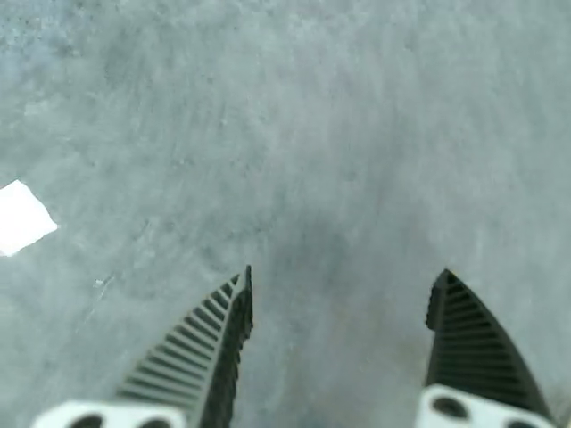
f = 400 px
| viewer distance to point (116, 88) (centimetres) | 16 |
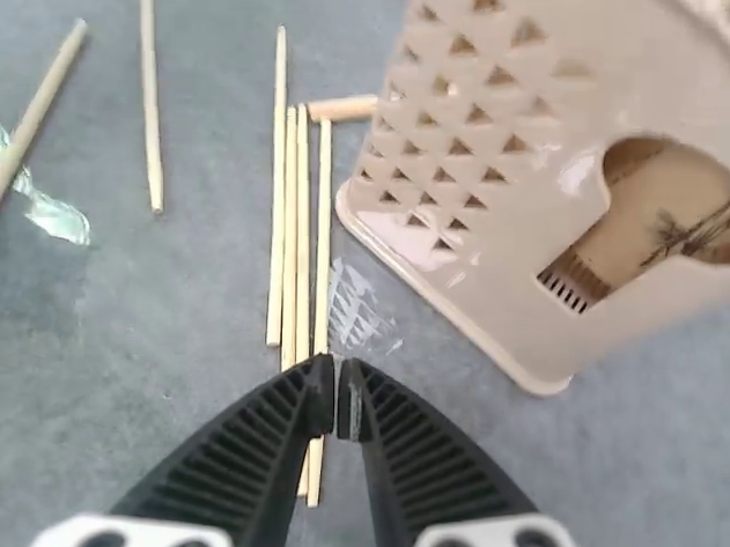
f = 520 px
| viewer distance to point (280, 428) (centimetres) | 10 |
